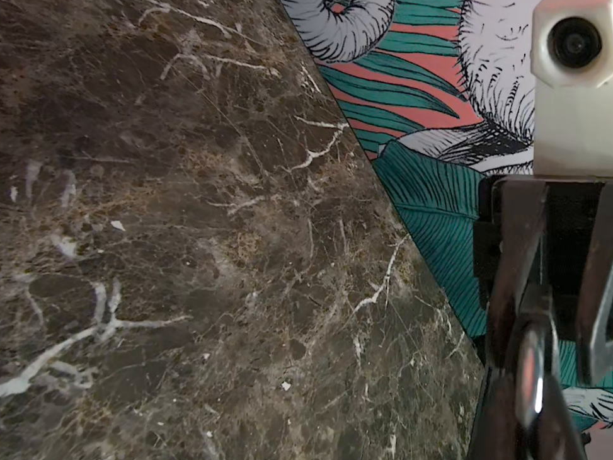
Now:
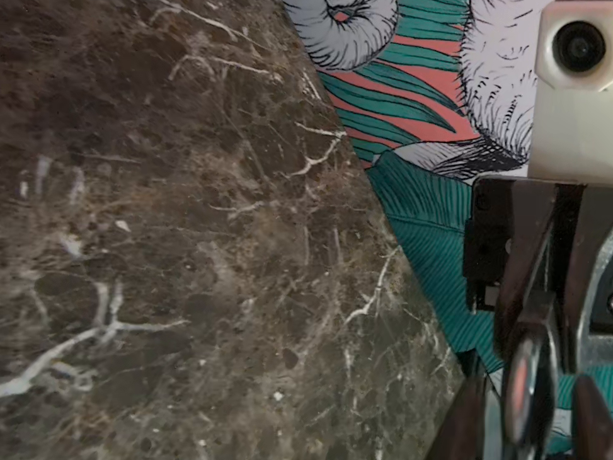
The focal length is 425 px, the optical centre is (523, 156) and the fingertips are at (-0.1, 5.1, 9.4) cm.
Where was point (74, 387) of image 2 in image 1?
[75, 385]
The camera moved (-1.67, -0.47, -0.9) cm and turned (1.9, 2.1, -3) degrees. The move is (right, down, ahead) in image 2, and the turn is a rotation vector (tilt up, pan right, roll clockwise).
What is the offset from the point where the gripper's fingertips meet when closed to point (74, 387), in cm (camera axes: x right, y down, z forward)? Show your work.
In image 1: (75, 385)
Lens distortion: small
Without the rotation = (75, 385) rotated by (-1.9, -2.1, 3) degrees = (19, 388)
Shift in x = 19 - 74 = -55 px
Pixels from centre = 19 - 523 = -504 px
Depth = (focal length × move right - pixels from centre × move ahead) / shift = (425 × (-1.67) - (-504) × (-0.9)) / (-55) = (-709.75 - 453.6) / (-55) = -1163.35 / (-55) = 21.2 cm
Right of the camera ≈ -22.4 cm
Down from the camera ≈ 10.9 cm
From the fingertips = (right, down, depth) - fingertips = (-22.4, 10.9, 21.2) - (-0.1, 5.1, 9.4) = (-22.3, 5.8, 11.8) cm
Between the fingers? no
